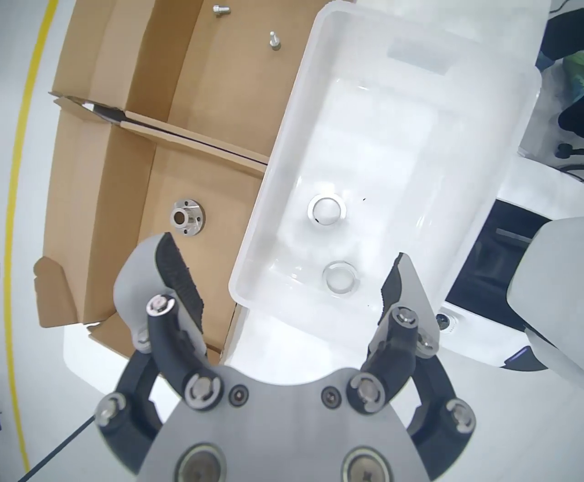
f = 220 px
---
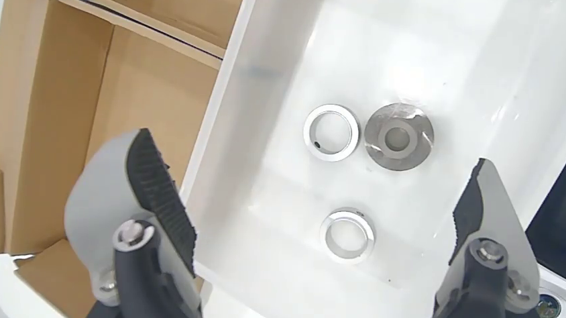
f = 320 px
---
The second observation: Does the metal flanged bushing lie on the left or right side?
Right.

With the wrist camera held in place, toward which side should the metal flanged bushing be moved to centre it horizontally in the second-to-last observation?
Right.

